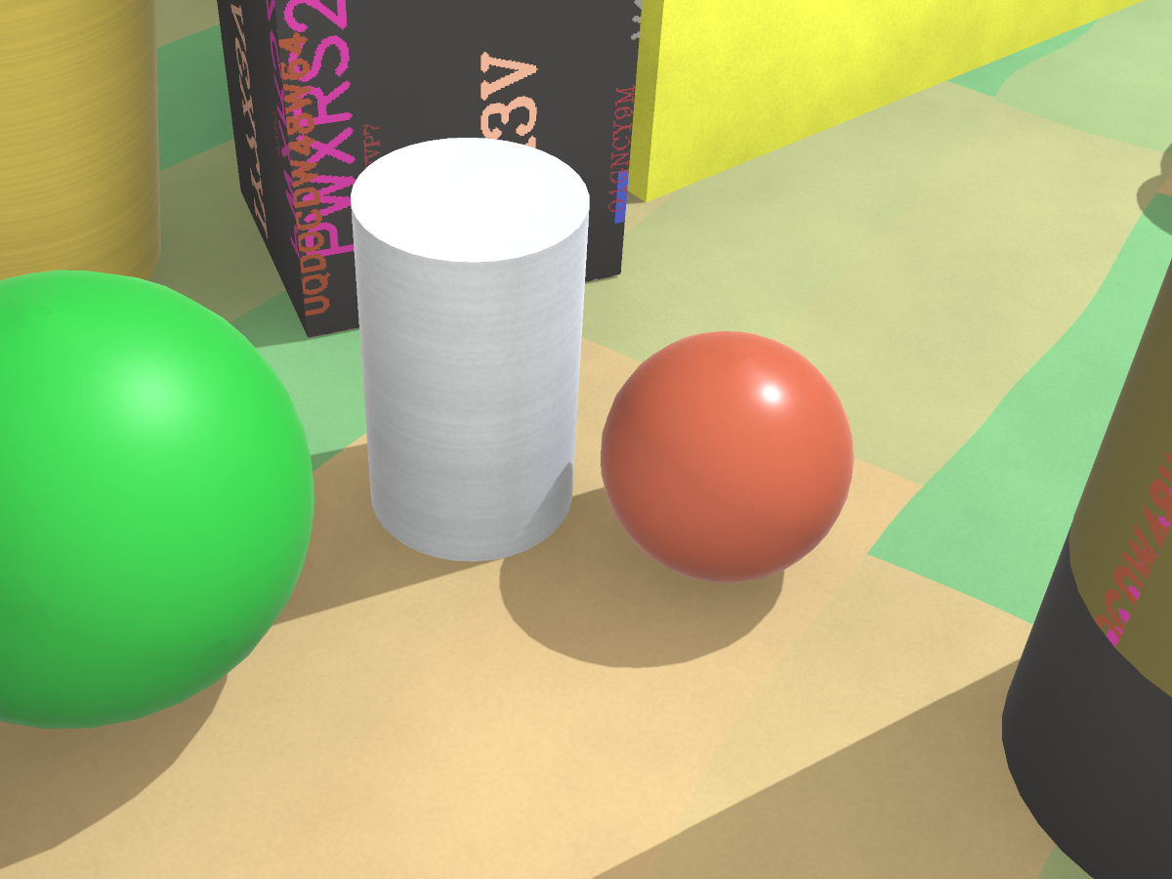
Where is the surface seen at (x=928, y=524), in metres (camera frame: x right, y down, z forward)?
(0.063, 0.016, 0.262)

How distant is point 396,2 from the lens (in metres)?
0.26

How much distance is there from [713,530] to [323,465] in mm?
82

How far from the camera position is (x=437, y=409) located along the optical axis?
0.23 m

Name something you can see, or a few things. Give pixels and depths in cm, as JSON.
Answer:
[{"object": "cylinder", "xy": [470, 342], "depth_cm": 21.7}]

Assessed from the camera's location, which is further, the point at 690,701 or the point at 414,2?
the point at 414,2

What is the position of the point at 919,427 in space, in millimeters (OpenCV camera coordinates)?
(67, -2, 283)

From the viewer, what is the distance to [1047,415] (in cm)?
28.8

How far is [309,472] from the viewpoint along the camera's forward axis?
20.8 centimetres

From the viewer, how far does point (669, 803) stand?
8.36 inches

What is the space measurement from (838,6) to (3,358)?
240mm

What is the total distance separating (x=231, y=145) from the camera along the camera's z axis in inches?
13.96

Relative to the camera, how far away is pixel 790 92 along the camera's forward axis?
1.173ft

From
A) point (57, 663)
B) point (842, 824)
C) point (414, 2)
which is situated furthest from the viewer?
point (414, 2)

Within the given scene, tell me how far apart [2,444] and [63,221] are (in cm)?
11.4

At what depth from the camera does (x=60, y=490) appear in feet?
0.58

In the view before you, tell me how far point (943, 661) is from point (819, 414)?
0.05 meters

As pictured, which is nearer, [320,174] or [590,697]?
[590,697]
